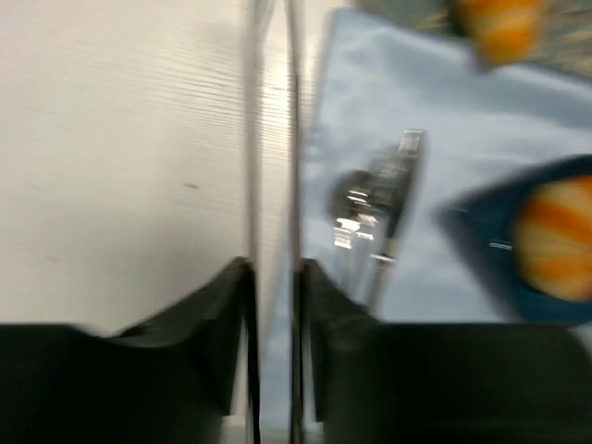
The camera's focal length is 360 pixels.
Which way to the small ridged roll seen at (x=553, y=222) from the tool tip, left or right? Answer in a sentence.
To grasp the small ridged roll seen at (x=553, y=222), the jaws have to slide right.

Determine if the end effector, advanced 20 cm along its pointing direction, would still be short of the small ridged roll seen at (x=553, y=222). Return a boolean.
false

